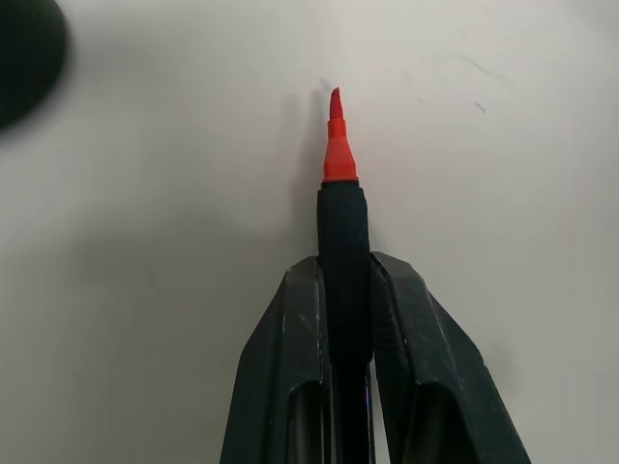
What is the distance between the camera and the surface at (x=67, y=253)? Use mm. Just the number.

103

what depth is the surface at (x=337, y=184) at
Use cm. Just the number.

9.8

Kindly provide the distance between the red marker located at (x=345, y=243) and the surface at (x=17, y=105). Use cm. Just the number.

9.9

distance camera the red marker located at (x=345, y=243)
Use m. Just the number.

0.094

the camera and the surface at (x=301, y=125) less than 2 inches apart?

Nope

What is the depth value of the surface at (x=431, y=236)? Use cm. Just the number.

10.7

